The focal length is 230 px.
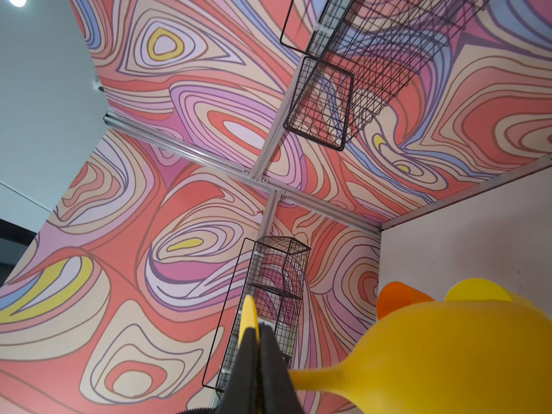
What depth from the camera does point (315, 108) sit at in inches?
20.42

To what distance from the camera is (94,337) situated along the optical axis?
0.514 metres

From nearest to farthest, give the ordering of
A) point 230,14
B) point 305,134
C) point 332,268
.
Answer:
point 305,134, point 230,14, point 332,268

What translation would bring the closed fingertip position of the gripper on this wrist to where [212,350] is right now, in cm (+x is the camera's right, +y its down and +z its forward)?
(-15.7, 29.6, 49.3)

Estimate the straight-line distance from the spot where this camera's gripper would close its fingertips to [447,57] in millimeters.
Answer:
480

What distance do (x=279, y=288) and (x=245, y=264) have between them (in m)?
0.117

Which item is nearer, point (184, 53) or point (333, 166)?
point (184, 53)

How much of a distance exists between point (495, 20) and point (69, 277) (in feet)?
3.007

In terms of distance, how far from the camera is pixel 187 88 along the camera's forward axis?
0.552m

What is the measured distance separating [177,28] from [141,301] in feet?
1.947

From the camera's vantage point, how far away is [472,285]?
32.9 cm

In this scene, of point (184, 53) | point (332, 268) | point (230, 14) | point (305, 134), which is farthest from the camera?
point (332, 268)

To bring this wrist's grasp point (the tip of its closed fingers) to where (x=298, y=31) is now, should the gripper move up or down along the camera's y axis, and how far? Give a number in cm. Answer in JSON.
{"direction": "up", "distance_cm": 33.0}

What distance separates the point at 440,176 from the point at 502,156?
0.107 meters

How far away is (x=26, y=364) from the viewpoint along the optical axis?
0.459 metres

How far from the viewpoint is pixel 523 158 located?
0.491m

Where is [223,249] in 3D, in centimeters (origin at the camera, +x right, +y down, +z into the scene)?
(-16.1, 11.8, 67.8)

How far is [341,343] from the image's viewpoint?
70.3cm

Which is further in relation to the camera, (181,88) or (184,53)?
(181,88)

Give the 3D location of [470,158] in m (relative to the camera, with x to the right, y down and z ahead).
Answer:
(0.401, -0.094, 0.523)

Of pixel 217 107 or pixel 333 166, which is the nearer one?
pixel 217 107

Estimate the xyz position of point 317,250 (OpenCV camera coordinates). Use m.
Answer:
(0.132, 0.136, 0.777)

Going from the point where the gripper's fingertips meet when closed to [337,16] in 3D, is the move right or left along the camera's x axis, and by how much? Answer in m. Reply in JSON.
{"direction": "right", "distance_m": 0.093}

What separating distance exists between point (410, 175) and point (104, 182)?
82.8 cm

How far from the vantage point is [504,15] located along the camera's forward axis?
0.331 metres

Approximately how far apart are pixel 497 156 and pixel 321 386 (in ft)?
1.992

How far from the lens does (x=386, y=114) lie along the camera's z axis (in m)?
0.491
